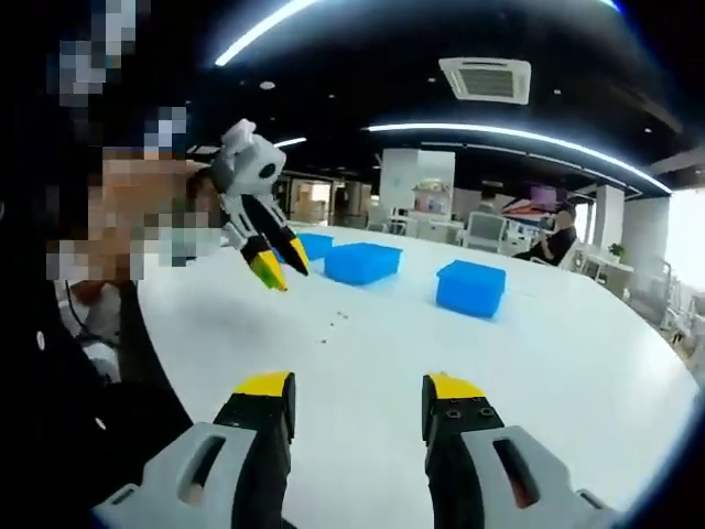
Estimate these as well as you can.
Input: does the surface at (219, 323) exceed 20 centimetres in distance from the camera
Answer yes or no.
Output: Yes
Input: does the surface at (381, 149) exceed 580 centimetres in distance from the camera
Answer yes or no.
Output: No
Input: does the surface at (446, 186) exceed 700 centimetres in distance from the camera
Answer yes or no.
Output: No
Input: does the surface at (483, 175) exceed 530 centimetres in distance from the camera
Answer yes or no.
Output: No
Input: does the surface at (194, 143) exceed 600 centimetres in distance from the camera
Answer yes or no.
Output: No
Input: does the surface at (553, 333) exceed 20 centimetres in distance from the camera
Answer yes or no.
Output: Yes
